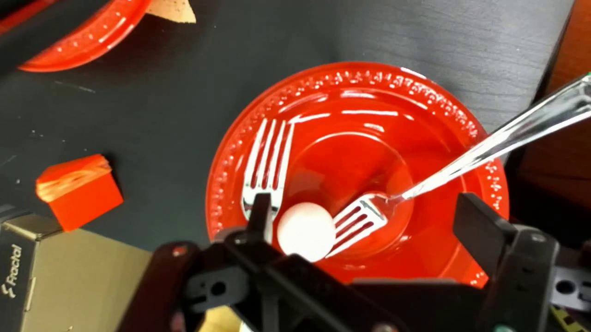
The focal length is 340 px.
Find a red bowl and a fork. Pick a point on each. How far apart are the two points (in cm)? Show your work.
Red bowl: pixel (384, 126), depth ≈ 21.7 cm
Fork: pixel (257, 181), depth ≈ 20.3 cm
Offset in the image plane ≈ 8.7 cm
Depth offset = 21.7 − 20.3 = 1.4 cm
Straight-line distance = √(offset in the image plane² + depth offset²) = √(8.7² + 1.4²) = 8.8 cm
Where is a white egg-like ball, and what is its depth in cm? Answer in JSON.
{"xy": [306, 232], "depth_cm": 22.8}
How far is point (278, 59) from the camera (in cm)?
23.6
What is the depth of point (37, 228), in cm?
36.9
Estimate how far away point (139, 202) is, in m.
0.264
